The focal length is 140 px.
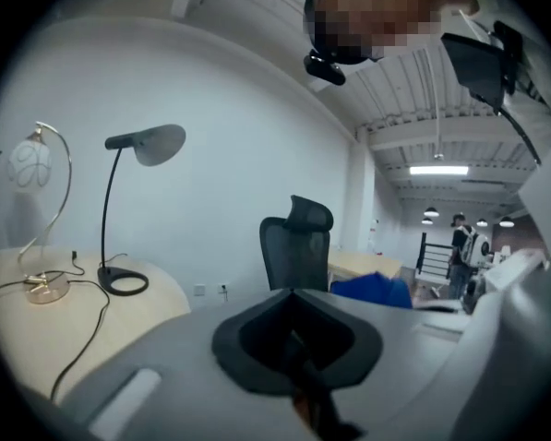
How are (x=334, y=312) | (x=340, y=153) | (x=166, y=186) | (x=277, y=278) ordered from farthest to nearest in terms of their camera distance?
(x=340, y=153)
(x=166, y=186)
(x=277, y=278)
(x=334, y=312)

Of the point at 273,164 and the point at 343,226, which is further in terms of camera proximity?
the point at 343,226

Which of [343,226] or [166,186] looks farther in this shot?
[343,226]

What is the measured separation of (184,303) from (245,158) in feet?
3.068

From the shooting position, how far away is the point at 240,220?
988 millimetres

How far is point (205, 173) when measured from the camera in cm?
82.3

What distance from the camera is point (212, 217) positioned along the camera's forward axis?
0.884 metres

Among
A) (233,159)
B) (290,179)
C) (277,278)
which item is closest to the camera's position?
(277,278)

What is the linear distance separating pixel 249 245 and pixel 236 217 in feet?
0.785

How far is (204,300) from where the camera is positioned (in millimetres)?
876

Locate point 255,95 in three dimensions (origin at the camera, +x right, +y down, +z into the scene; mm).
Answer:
(-177, -1021, 915)

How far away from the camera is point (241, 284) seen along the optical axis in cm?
101.8

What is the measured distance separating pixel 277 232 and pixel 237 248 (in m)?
0.543

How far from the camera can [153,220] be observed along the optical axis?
2.230 feet

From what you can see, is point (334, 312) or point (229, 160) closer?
point (334, 312)

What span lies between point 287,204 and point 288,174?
260 mm

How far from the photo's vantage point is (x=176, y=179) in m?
0.730

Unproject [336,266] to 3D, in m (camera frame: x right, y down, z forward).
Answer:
(0.395, 0.299, 0.831)

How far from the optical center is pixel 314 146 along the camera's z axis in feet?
4.352

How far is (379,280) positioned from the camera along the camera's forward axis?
0.128 m

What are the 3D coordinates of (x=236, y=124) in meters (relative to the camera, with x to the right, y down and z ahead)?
(-0.286, -0.698, 0.883)

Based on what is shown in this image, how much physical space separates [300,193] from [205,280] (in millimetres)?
1073

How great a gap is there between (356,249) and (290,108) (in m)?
1.763
